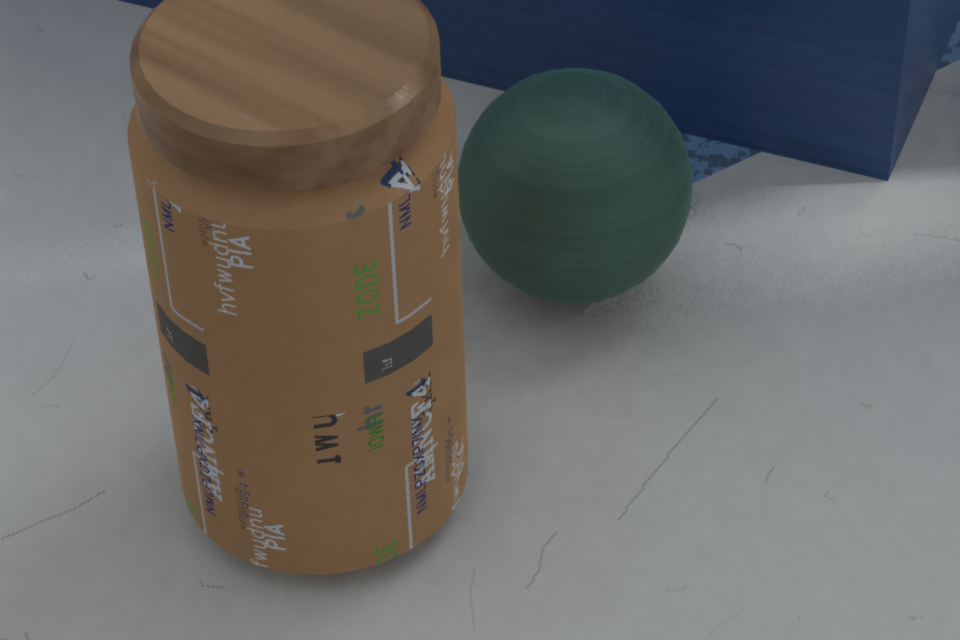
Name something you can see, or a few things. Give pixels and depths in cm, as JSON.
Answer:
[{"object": "jar", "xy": [304, 272], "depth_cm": 46.2}]

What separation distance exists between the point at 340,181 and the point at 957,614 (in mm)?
170

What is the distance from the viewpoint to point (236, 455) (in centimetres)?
50.2

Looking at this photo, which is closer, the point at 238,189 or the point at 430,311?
the point at 238,189

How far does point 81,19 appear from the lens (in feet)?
2.237

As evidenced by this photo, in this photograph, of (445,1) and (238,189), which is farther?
(445,1)

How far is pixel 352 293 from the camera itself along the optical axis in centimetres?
46.9

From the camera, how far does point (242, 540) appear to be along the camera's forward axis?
1.711ft

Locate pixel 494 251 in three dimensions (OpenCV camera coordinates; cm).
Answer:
(0.3, -1.6, 56.8)

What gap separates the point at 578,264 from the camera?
56.0 centimetres

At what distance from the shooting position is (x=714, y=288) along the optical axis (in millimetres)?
595

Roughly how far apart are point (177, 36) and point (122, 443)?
0.425 feet

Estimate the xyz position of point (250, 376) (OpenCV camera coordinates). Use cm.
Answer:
(-4.6, 1.1, 48.3)

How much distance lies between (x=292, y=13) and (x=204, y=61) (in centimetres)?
2.2

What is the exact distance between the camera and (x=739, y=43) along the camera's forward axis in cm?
61.2

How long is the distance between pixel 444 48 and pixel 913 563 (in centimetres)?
20.5

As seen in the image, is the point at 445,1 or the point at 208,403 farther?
the point at 445,1

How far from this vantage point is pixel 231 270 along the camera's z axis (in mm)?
464
